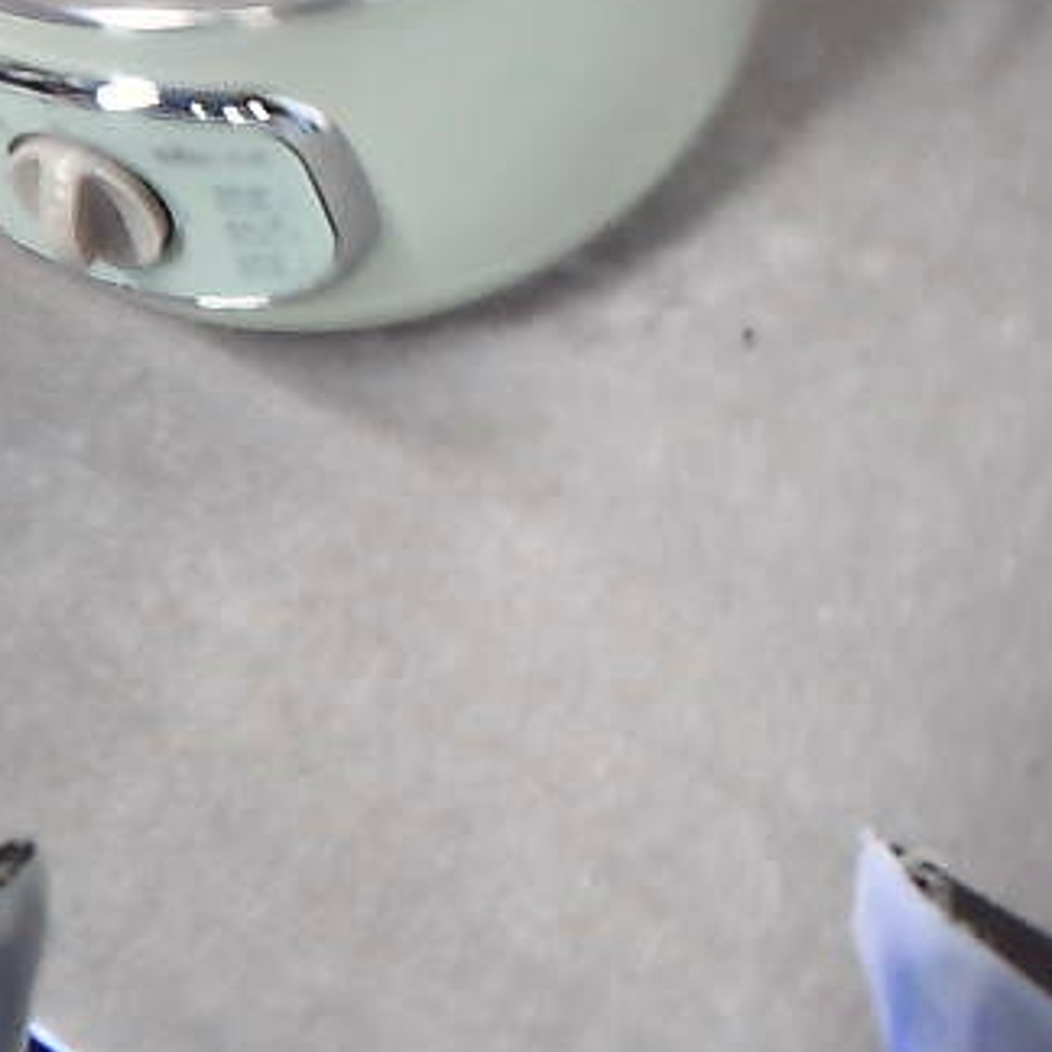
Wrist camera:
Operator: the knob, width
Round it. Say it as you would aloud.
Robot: four centimetres
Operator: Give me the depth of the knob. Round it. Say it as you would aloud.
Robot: thirty-four centimetres
